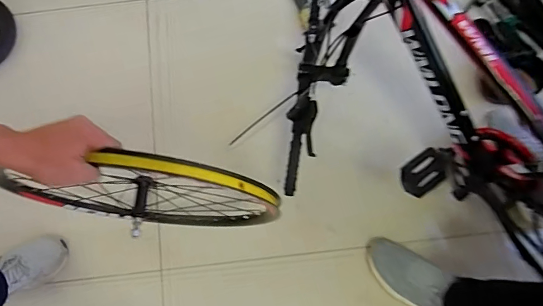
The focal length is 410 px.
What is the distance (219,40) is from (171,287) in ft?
2.388

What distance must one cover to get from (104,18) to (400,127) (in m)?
0.904

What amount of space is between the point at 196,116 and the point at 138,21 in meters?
0.341

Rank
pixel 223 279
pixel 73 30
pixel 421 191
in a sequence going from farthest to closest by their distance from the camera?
pixel 73 30
pixel 223 279
pixel 421 191

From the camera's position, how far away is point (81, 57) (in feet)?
3.949

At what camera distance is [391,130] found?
1.114 m

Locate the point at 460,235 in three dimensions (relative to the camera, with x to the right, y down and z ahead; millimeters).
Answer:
(440, 197, 1043)

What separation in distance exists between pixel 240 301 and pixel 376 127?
0.567 meters

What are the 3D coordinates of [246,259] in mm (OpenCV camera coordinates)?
(-64, 253, 968)

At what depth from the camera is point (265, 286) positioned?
96.4 centimetres

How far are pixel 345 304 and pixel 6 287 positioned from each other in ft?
2.463

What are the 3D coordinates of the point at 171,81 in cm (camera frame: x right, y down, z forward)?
(-31.8, -22.1, 124.6)

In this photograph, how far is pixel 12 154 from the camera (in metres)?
0.393

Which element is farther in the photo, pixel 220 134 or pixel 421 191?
pixel 220 134

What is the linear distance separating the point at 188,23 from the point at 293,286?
810mm

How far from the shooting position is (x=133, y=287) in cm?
92.5

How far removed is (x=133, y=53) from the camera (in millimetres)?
1230

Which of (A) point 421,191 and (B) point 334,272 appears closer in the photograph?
(A) point 421,191

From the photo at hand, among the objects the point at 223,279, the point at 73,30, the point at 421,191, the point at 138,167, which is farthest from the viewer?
the point at 73,30

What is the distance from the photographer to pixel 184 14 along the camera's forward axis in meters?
1.225

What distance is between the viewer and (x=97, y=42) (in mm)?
1206

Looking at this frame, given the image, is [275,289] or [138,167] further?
[275,289]

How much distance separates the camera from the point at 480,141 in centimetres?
92.6
